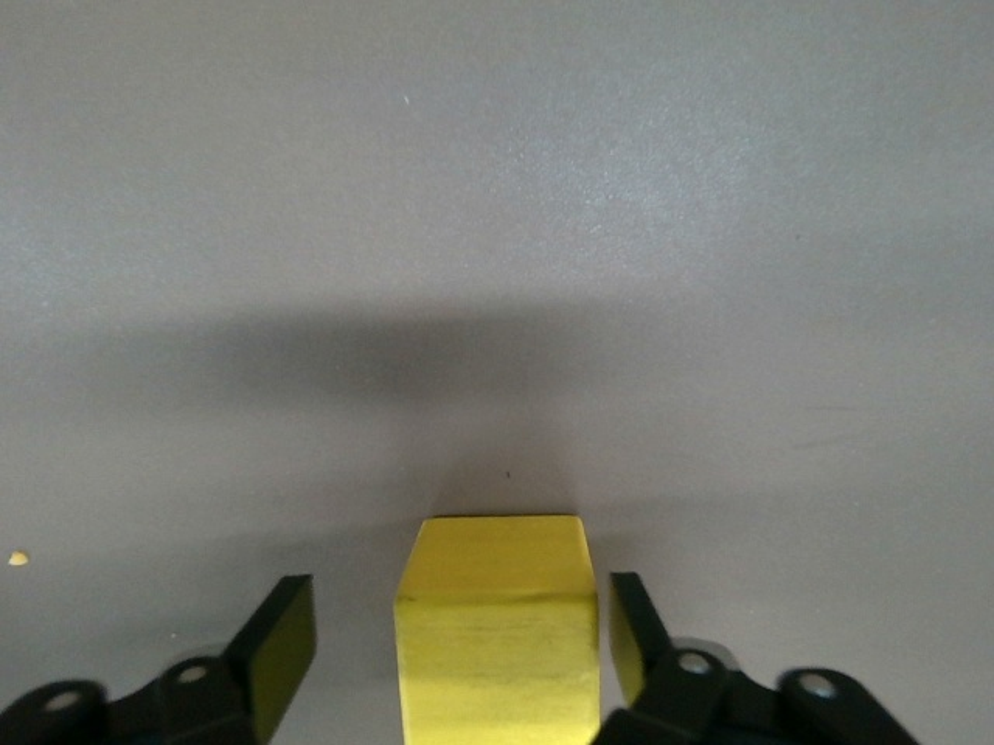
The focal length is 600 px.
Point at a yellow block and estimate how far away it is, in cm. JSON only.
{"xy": [494, 609], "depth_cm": 14.0}
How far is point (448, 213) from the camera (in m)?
0.170
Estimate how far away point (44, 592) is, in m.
0.199
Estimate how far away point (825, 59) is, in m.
0.158
